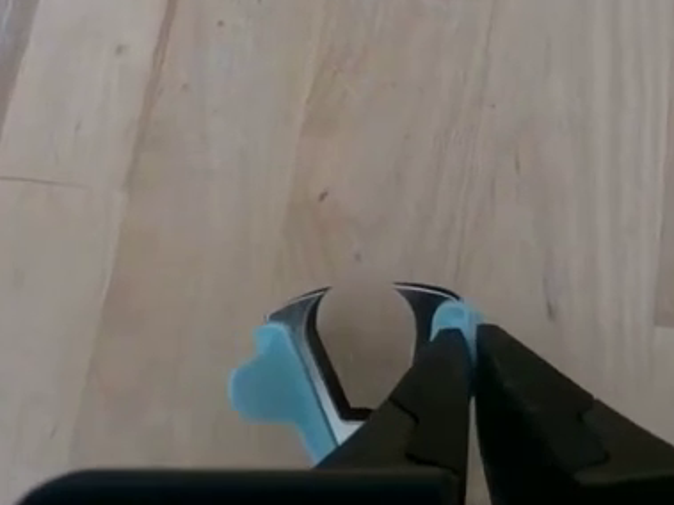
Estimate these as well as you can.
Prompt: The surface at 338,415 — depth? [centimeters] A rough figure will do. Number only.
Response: 13

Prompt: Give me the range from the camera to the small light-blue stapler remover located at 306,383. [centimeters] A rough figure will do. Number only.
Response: 13

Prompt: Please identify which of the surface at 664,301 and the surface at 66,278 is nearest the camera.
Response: surface at 664,301

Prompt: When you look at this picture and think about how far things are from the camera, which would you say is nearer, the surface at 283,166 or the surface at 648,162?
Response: surface at 648,162

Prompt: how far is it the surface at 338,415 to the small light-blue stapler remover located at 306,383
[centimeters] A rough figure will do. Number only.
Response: 1

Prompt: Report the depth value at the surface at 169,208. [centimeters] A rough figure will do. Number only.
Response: 17

